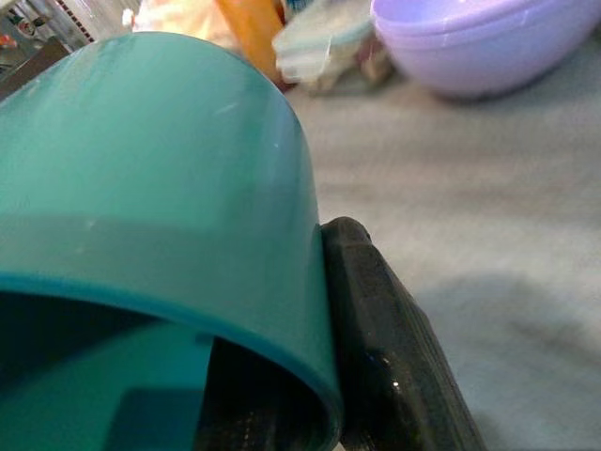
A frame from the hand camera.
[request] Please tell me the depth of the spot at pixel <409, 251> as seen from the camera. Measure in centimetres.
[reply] Roughly 20.2 cm.
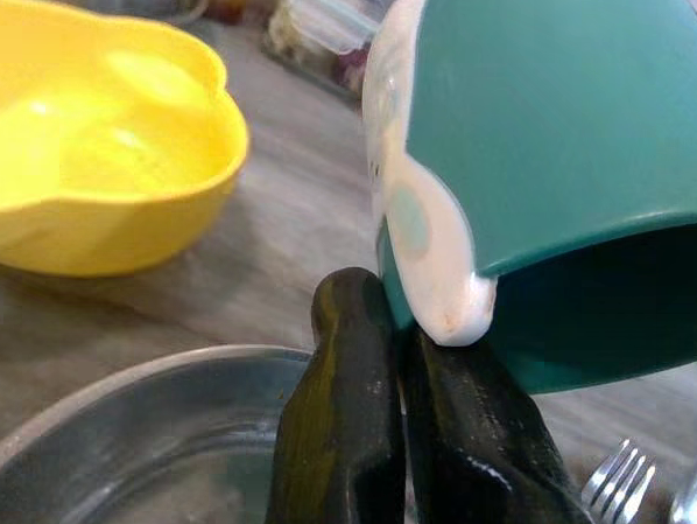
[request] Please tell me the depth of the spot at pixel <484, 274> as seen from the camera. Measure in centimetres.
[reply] Roughly 6.6 cm.
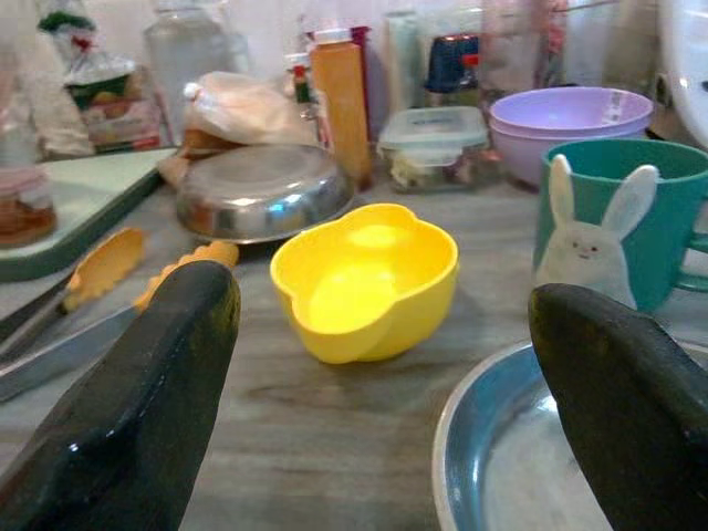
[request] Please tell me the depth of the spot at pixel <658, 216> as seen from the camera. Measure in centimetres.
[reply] Roughly 21.2 cm.
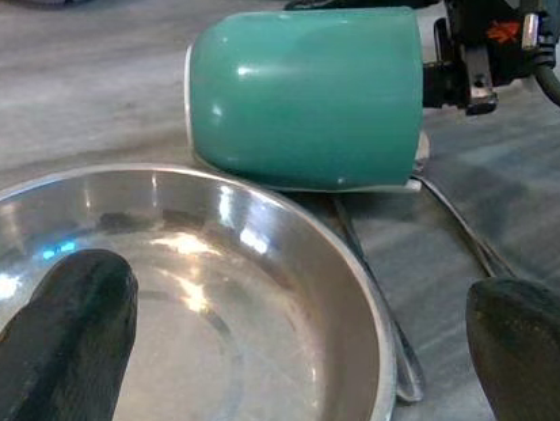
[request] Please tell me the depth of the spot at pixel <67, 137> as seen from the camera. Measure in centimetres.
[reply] Roughly 29.4 cm.
